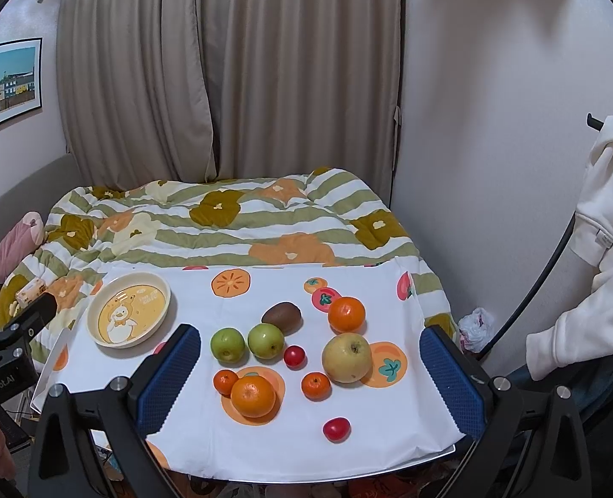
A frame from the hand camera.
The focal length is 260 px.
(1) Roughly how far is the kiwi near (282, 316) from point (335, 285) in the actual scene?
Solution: 14.7 cm.
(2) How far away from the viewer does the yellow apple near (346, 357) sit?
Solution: 32.0 cm.
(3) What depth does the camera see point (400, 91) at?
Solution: 123.3 cm.
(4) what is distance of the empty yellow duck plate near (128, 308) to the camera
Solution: 42.7 cm.
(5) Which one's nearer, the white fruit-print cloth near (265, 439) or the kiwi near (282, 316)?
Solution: The white fruit-print cloth.
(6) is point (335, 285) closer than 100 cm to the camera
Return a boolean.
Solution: True
